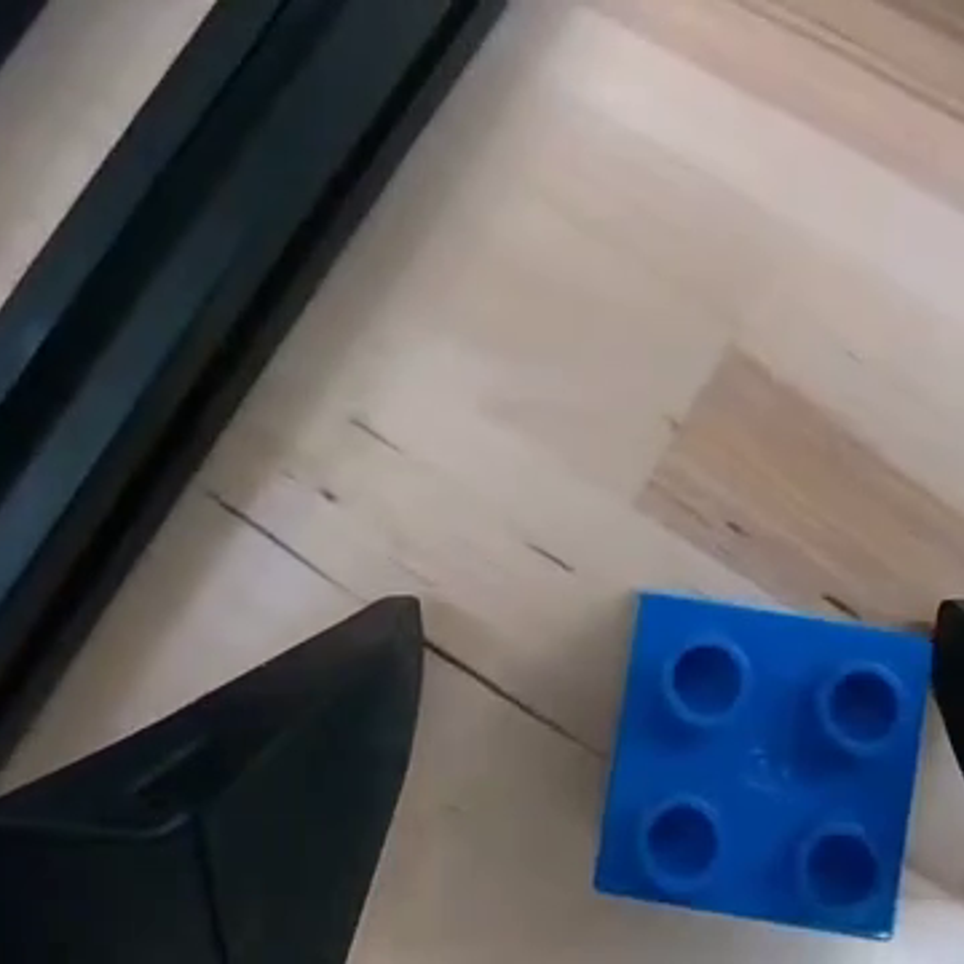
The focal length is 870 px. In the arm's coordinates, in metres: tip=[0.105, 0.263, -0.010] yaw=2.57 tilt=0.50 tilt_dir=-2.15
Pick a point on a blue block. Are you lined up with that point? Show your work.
Blue block: pixel (775, 697)
Going straight down, the gripper lands at: (691, 641)
Offset right in the picture: about 0.007 m
Offset up in the picture: about -0.005 m
Picture right, in the arm's axes = (cos(yaw), sin(yaw)) = (cos(2.57), sin(2.57)) = (-0.841, 0.541)
Picture up, in the arm's axes = (-sin(yaw), cos(yaw)) = (-0.541, -0.841)
Move = offset right * picture right + offset up * picture up = 0.007 * (-0.841, 0.541) + (-0.005) * (-0.541, -0.841) = (-0.003, 0.008) m
New position = tip + move = (0.105, 0.263) + (-0.003, 0.008) = (0.102, 0.271) m
Length of the move = sqrt((-0.003)^2 + 0.008^2) = 0.009 m
Lined up (within 0.02 m)? 0.009 < 0.02, so yes
